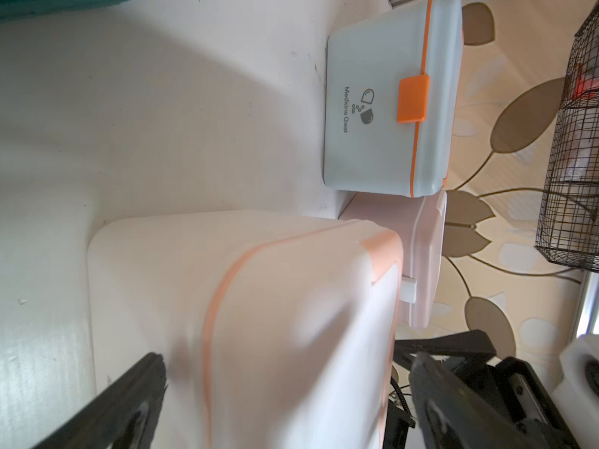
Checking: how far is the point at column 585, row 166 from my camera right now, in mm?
402 millimetres
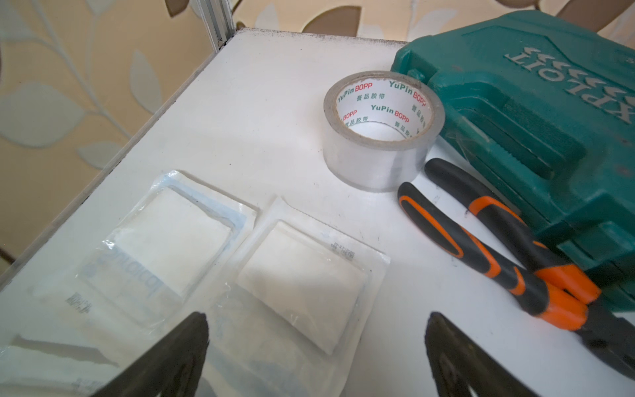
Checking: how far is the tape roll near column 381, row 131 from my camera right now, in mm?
228 millimetres
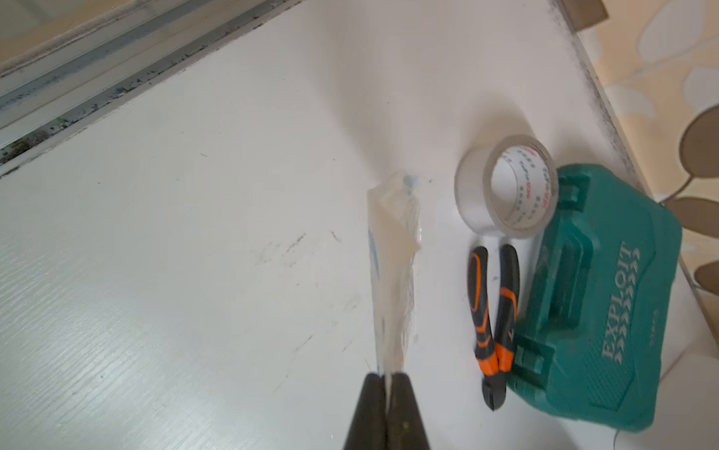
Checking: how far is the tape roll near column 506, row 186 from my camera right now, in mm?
355 millimetres
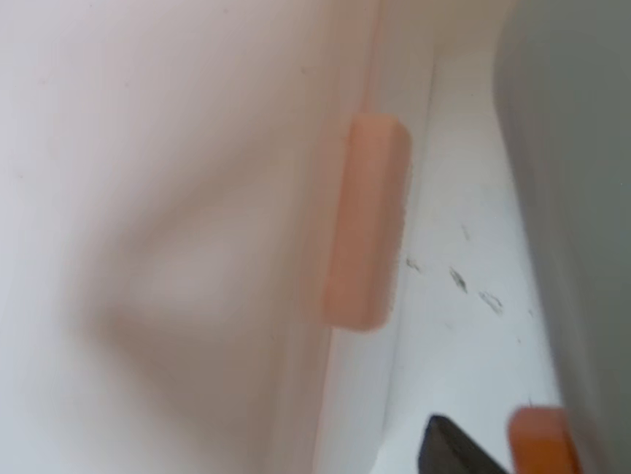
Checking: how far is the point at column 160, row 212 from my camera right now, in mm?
111 millimetres
